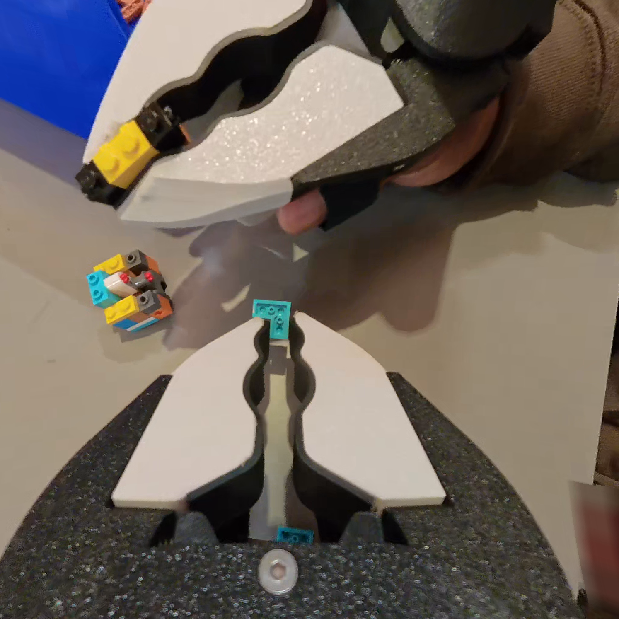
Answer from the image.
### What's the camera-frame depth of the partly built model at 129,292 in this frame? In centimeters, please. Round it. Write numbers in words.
sixteen centimetres

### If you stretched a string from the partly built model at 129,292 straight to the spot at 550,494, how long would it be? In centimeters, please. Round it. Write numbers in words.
twenty-three centimetres

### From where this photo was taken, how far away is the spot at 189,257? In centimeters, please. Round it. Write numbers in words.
nineteen centimetres

